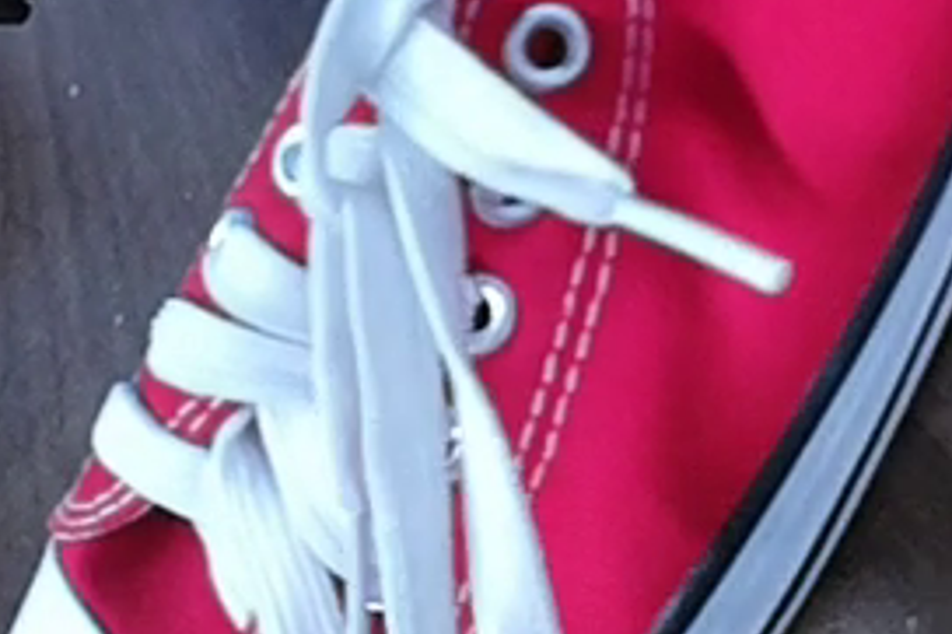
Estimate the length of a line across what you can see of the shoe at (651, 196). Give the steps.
Actual span ≈ 7.8 cm
Opposite edges: (320, 25), (935, 344)
Span in the image = √((935 − 320)² + (344 − 25)²) = 693 px
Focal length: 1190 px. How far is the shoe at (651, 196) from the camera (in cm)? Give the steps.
Depth = focal length × actual span ÷ span in the image = 1190 × 7.8 ÷ 693 = 13.4 cm
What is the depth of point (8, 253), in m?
0.269
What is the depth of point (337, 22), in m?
0.126
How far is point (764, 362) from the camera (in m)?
0.122
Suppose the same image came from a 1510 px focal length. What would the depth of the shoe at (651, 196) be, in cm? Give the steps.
Depth = focal length × actual span ÷ span in the image = 1510 × 7.8 ÷ 693 = 17.0 cm
